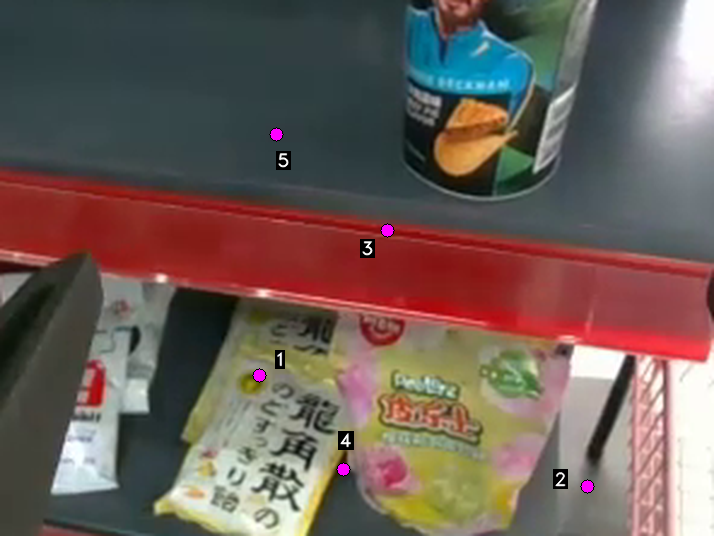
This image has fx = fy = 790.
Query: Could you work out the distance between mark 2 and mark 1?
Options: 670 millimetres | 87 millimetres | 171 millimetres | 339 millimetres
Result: 670 millimetres
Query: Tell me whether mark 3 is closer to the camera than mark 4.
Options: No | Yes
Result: Yes
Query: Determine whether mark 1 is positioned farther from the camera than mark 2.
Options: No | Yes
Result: No
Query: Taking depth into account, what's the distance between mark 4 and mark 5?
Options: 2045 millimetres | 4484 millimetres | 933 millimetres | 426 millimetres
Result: 426 millimetres
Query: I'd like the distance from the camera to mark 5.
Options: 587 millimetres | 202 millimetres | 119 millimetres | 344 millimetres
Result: 344 millimetres
